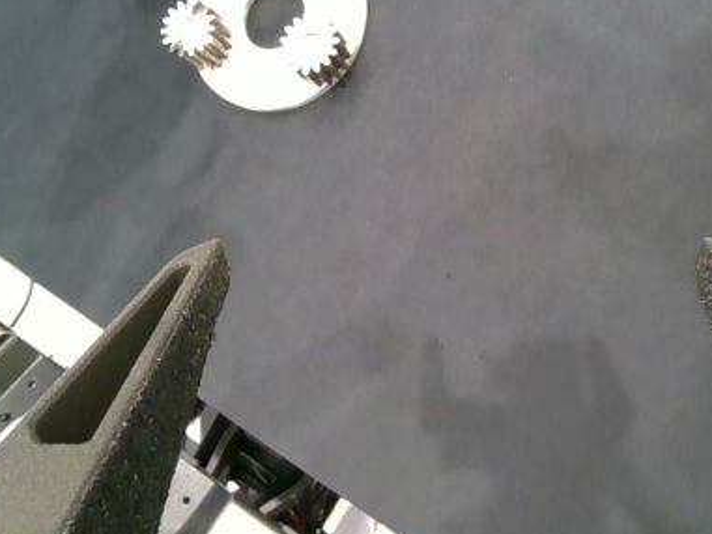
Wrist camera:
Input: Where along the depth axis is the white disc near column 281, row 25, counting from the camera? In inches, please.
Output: approximately 17.7 inches
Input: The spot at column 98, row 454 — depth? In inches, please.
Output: approximately 3.1 inches
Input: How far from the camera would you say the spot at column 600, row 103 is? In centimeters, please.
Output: approximately 37.9 centimeters
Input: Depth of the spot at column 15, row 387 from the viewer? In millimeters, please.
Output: approximately 546 millimeters
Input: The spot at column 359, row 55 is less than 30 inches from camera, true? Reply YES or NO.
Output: YES
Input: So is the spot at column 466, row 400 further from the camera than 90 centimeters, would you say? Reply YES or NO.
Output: NO
